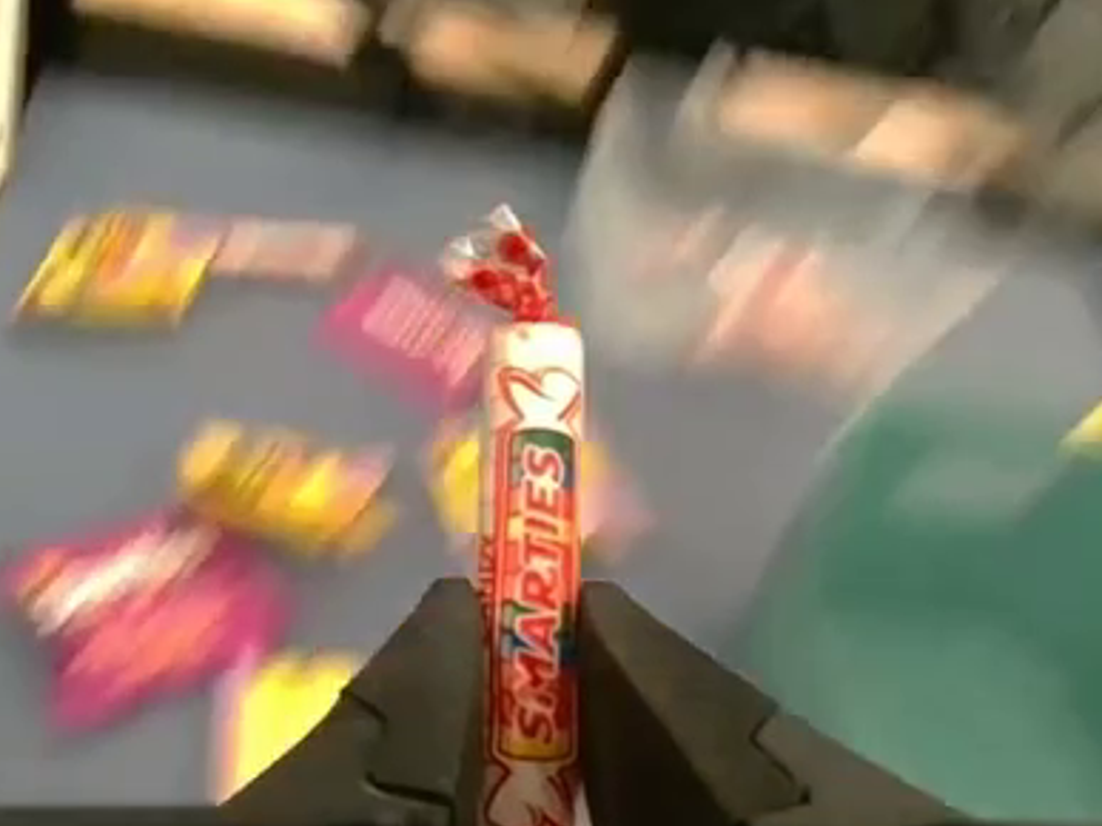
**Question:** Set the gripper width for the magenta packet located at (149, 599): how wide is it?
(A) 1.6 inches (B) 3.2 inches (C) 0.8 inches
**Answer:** B

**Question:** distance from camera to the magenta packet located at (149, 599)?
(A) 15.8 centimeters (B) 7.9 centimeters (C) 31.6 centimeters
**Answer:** C

